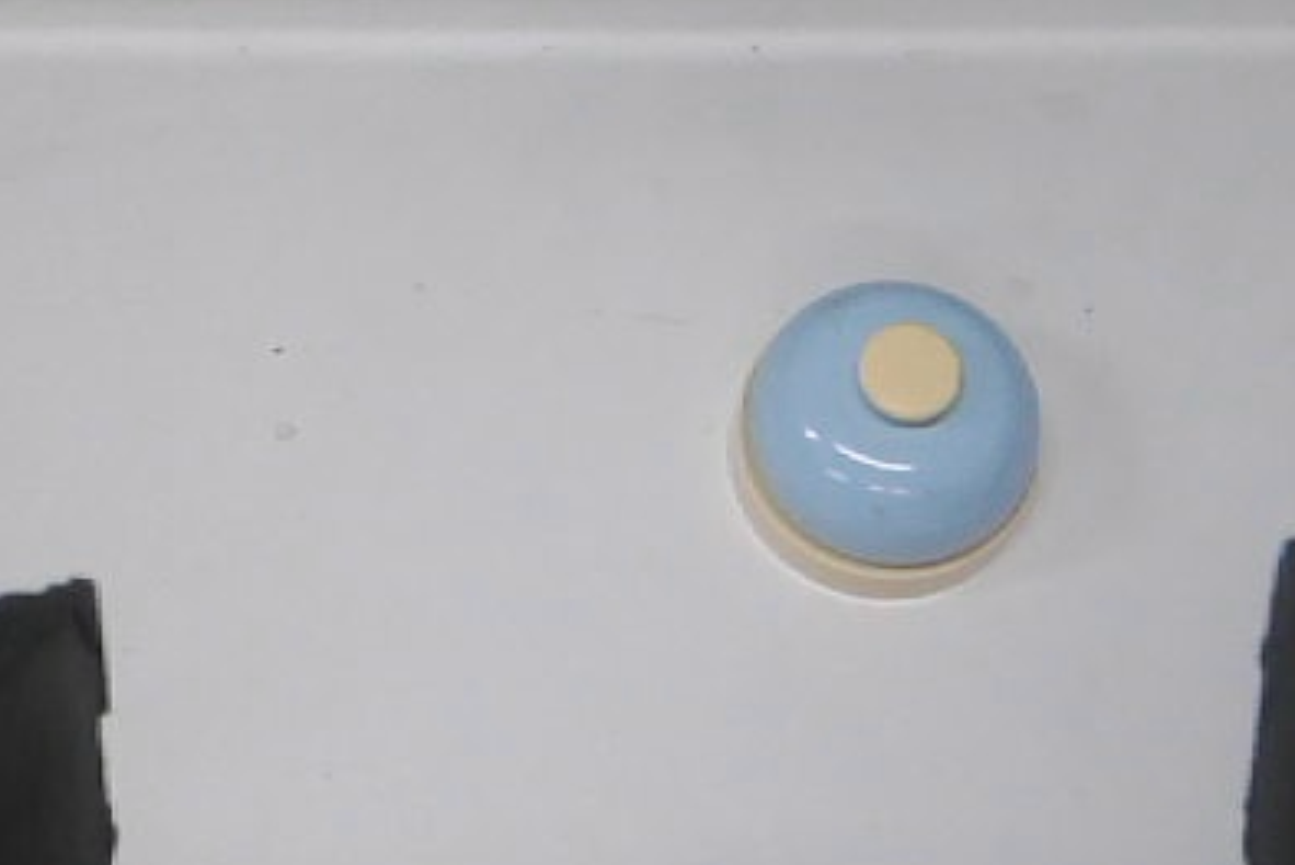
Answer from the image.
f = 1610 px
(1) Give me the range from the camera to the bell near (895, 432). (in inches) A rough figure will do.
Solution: ~12 in
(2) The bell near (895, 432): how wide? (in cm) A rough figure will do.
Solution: ~6 cm
